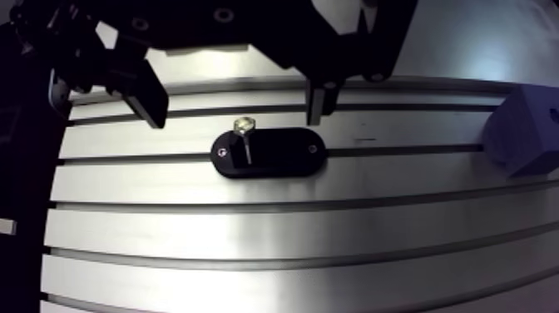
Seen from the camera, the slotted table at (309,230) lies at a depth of 10.5 inches.
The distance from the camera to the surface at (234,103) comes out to 12.6 inches.
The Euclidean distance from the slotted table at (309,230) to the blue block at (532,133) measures 9.2 inches.
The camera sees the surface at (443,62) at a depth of 13.1 inches.
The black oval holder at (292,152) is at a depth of 11.1 inches.
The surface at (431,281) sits 9.7 inches from the camera.
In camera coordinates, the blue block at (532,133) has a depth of 9.5 inches.
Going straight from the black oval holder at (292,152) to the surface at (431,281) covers 6.8 inches.
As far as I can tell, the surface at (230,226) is 10.6 inches from the camera.
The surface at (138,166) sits 11.4 inches from the camera.
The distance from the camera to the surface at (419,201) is 11.2 inches.
